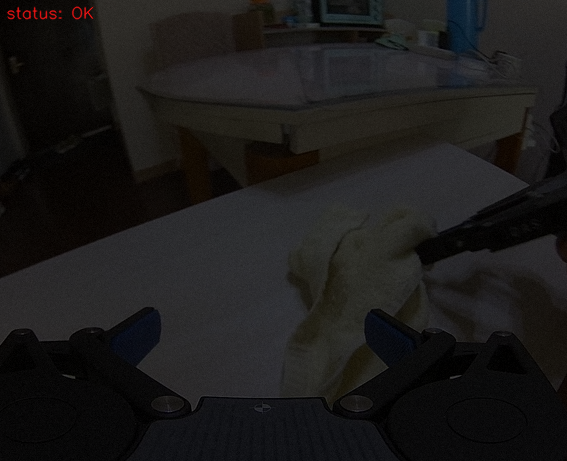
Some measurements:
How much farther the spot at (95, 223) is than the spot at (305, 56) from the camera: 0.7 m.
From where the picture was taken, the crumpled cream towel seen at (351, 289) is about 0.2 m away.
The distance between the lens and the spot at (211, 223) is 0.4 m.
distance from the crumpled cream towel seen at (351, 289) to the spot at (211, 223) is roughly 0.2 m
